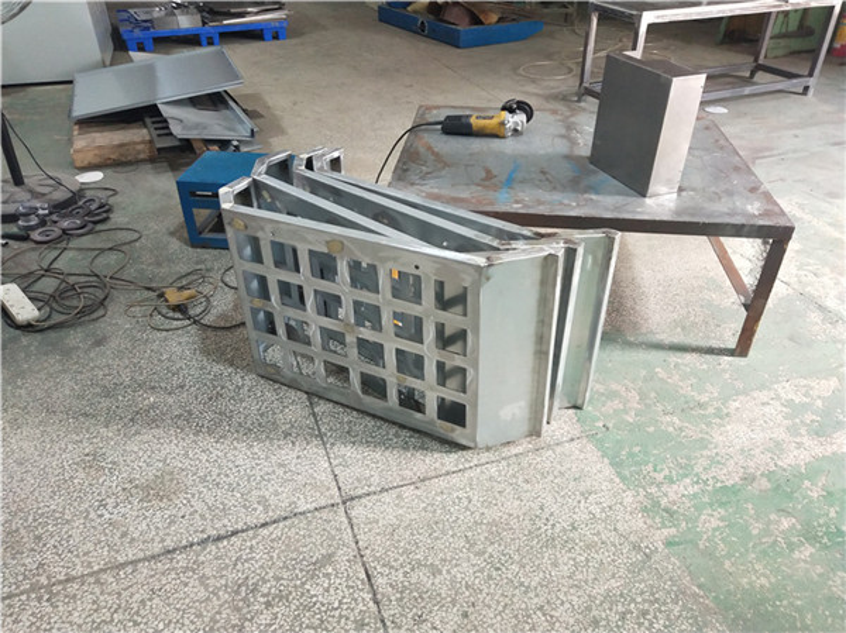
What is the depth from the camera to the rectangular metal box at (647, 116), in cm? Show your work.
Opposite edges: (666, 59), (637, 194)
Actual size across the line of sight ≈ 41.6 cm
Size in the image = √((666 − 637)² + (194 − 59)²) = 138 px
Focal length ≈ 730 px
Distance from the camera = focal length × actual size ÷ size in the image = 730 × 41.6 ÷ 138 = 220.1 cm
